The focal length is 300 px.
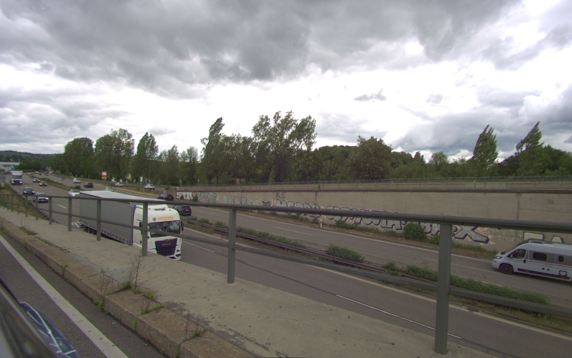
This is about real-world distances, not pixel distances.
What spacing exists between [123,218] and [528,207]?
33.6m

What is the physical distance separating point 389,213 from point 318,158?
22.2 metres

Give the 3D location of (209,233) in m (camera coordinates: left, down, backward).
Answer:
(7.65, 5.77, -31.68)

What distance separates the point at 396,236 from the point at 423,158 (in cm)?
1441

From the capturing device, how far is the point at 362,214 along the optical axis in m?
36.2

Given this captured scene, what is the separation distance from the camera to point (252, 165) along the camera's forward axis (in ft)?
253

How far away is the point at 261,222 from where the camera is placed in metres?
41.8

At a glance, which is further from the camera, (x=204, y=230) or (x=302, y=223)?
(x=302, y=223)

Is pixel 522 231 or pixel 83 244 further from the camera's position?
pixel 522 231

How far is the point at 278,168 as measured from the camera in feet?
221

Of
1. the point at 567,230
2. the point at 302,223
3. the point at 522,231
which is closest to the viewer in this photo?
the point at 567,230

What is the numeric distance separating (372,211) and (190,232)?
21.0 m

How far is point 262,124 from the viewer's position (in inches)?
2636

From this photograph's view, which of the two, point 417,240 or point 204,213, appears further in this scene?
point 204,213

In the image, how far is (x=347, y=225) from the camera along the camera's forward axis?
3710cm

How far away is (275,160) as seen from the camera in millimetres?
64264

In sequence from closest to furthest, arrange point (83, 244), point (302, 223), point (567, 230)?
point (83, 244)
point (567, 230)
point (302, 223)

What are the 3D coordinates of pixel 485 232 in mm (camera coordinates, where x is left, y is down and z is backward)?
(-19193, 5022, -28009)

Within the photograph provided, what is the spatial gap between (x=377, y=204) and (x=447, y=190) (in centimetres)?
754

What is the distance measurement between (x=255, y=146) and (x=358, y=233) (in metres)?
38.5

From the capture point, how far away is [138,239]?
2046 cm

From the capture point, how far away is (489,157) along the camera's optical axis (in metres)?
36.2

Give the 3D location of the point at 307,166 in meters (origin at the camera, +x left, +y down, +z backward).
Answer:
(-4.62, -1.98, -53.64)
